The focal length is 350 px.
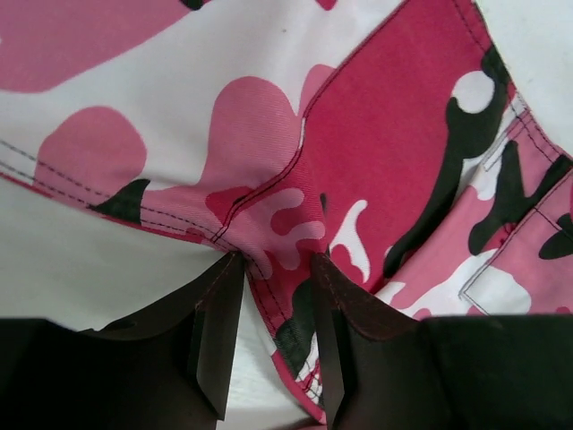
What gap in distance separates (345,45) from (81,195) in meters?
0.122

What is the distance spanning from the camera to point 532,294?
218 mm

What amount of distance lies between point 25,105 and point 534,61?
254 mm

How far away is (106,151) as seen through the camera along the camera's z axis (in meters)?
0.123

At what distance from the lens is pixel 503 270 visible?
0.216m

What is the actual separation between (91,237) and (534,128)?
0.245 m

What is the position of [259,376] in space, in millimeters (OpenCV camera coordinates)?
(-15, 76, 170)

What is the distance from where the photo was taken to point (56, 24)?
0.359ft

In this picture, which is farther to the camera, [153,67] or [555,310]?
[555,310]

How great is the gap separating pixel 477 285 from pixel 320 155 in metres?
0.136

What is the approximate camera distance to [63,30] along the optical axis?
110mm

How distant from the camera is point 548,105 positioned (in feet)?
0.713

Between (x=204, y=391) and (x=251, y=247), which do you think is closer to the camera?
(x=204, y=391)

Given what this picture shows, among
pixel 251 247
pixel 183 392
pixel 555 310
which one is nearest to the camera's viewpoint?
pixel 183 392

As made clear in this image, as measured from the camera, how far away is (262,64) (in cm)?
13.7

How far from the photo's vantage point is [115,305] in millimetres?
135

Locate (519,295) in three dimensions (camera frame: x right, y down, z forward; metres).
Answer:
(0.145, 0.047, 0.218)

